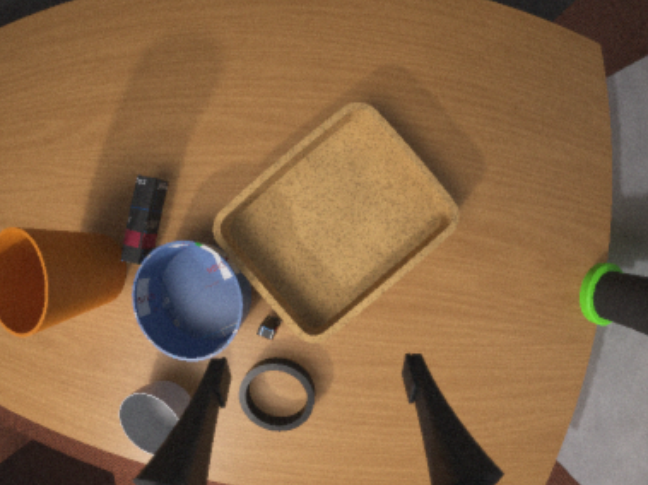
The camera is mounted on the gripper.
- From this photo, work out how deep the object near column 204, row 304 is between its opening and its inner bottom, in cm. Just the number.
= 6
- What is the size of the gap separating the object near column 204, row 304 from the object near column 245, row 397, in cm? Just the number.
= 4
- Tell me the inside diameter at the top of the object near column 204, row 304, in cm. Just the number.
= 13
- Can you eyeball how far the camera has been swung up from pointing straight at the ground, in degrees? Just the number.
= 1
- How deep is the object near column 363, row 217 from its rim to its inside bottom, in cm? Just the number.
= 4
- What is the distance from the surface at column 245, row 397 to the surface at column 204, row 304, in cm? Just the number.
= 12
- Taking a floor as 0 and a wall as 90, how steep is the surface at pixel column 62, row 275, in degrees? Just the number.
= 87
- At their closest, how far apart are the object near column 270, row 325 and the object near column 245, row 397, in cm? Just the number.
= 4
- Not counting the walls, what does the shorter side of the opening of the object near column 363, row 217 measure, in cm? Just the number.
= 16
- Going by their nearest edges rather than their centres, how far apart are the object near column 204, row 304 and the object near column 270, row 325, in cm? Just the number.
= 2
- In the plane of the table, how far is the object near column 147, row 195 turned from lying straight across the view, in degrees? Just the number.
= 77
